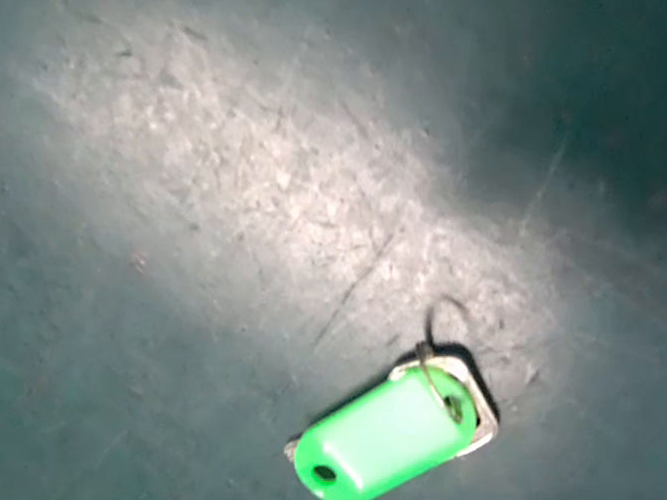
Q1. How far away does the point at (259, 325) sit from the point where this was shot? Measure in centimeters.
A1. Roughly 16.4 centimeters from the viewpoint.

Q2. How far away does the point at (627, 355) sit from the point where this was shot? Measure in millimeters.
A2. Roughly 138 millimeters from the viewpoint.

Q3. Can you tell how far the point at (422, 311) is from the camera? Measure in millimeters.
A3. It's roughly 149 millimeters from the lens.

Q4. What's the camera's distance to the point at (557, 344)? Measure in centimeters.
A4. I'd say 14.2 centimeters.

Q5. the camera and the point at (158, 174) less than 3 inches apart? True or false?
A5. false

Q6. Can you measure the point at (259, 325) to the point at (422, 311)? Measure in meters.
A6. Around 0.040 meters, point to point.

